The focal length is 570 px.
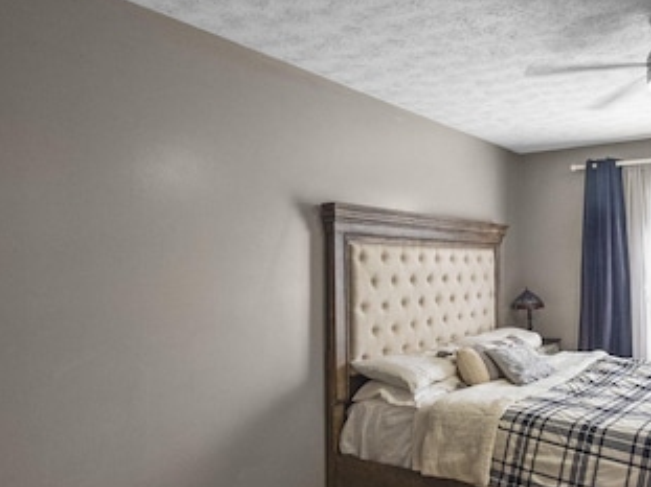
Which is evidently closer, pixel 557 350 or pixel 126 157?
pixel 126 157

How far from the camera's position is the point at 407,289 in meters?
3.48

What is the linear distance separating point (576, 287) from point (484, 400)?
7.24 ft

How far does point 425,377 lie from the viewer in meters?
2.93

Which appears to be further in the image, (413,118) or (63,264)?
(413,118)

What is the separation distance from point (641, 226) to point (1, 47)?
3.97m

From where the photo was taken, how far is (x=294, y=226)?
297 cm

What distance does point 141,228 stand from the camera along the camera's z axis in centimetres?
241

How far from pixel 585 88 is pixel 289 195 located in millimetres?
1732

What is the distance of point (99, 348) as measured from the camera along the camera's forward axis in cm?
228

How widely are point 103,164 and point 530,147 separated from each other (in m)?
3.37

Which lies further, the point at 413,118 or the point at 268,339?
the point at 413,118

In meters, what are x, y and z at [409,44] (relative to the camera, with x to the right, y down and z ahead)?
(0.41, -0.90, 2.60)

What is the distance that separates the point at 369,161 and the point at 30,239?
181 cm

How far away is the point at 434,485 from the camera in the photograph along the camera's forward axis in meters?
2.70

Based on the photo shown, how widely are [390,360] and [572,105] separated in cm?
192

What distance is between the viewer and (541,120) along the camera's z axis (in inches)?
145

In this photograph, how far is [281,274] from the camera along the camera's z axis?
2.90 m

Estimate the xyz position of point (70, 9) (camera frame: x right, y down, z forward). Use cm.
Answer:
(-86, -82, 229)

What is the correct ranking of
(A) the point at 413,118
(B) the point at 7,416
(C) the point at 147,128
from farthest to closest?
(A) the point at 413,118 > (C) the point at 147,128 > (B) the point at 7,416

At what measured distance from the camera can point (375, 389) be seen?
3.04m

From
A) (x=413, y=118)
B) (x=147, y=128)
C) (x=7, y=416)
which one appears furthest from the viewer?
(x=413, y=118)

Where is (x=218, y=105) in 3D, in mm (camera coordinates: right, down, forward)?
(-430, -604, 2696)
